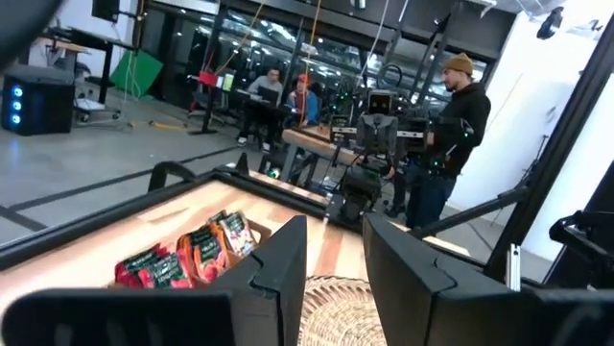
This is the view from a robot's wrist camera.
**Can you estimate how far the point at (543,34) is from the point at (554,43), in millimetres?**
around 193 millimetres

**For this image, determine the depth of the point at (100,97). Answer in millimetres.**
around 3802 millimetres

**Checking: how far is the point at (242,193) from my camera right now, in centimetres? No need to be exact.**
around 78 centimetres

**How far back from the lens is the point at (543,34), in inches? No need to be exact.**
around 146 inches

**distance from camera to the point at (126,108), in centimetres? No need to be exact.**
around 428 centimetres

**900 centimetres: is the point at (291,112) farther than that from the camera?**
no

